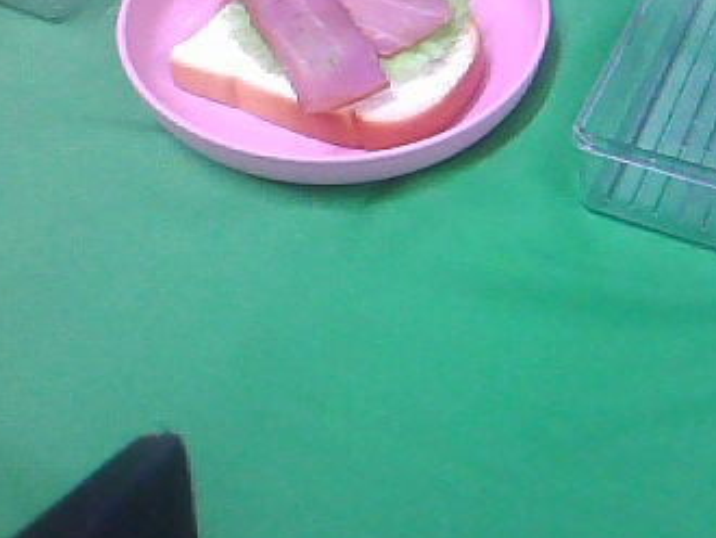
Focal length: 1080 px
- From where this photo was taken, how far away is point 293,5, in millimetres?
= 508
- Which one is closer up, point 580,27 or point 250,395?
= point 250,395
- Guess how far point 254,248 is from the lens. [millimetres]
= 469
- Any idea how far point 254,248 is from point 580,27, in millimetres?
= 209
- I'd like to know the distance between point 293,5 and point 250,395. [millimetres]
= 190
